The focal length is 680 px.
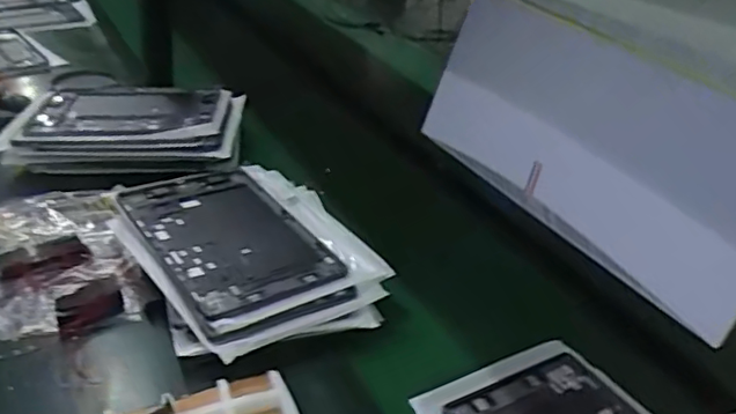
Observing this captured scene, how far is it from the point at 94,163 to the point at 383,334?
1.556 feet

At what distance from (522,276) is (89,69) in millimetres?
823

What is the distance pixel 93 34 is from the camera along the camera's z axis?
4.640 ft

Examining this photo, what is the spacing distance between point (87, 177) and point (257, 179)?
256mm

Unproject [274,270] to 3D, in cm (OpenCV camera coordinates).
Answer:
(-9.7, 6.6, 71.3)

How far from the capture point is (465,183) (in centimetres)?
111.4

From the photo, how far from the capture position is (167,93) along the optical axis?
40.15 inches

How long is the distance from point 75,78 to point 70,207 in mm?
432

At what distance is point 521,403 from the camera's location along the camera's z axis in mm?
659

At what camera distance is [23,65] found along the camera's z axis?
4.066 ft

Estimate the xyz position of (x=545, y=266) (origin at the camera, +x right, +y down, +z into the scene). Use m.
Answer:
(0.286, 0.096, 1.104)

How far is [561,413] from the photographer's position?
0.65m

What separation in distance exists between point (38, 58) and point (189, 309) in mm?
798

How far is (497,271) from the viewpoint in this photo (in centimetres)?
114.9

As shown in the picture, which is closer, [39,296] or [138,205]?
[39,296]

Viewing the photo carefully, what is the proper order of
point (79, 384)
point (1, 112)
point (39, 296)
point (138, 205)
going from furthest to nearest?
point (1, 112), point (138, 205), point (39, 296), point (79, 384)

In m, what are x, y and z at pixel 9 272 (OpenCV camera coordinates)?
(-0.383, 0.070, 0.733)

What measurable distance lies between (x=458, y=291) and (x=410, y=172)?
0.23m

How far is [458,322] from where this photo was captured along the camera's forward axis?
1195mm

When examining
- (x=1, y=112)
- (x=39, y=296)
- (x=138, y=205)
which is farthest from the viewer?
(x=1, y=112)

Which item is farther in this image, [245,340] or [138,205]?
[138,205]

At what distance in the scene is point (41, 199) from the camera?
2.791ft

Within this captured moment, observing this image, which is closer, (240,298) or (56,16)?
(240,298)
